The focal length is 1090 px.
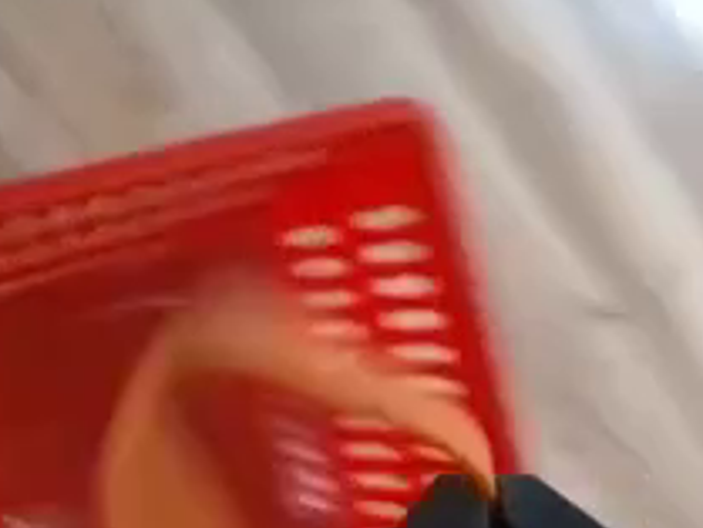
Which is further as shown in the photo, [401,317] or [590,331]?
[590,331]

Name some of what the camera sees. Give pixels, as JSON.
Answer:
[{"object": "blurred orange band", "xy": [196, 479]}]

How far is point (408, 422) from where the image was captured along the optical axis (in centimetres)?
23.4

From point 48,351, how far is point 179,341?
0.028 meters

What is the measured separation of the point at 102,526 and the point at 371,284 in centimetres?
7.5

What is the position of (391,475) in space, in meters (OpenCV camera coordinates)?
(0.010, 0.049, 0.249)

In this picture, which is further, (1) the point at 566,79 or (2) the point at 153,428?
(1) the point at 566,79

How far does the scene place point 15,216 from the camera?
176 mm

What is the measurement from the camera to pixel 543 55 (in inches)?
11.53

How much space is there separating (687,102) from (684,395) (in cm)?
8.6

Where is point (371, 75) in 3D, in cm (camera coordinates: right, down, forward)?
(0.5, -4.5, 26.7)

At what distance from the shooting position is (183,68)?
9.61 inches

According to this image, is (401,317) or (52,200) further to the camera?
(401,317)

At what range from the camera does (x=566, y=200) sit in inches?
11.54

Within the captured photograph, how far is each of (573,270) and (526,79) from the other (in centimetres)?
5.3

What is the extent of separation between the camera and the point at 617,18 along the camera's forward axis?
0.307 metres

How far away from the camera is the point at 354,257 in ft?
0.753

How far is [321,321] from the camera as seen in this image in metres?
0.245
